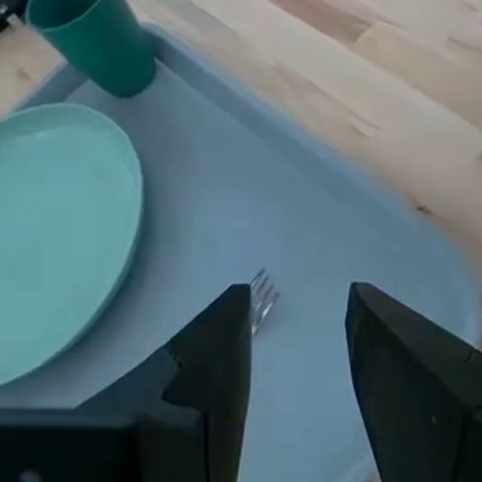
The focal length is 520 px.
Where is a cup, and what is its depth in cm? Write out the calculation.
Pixel: (116, 54)
Opposite edges: (69, 59), (126, 2)
Size in the image = √((126 - 69)² + (59 - 2)²) = 81 px
Actual size ≈ 6.8 cm
Depth = focal length × actual size / size in the image = 520 × 6.8 / 81 = 43.7 cm
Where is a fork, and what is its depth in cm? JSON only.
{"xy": [262, 286], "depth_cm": 36.0}
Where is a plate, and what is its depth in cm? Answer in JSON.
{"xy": [18, 230], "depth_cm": 45.7}
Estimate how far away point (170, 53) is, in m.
0.479
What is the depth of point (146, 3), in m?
0.548
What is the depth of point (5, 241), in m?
0.456
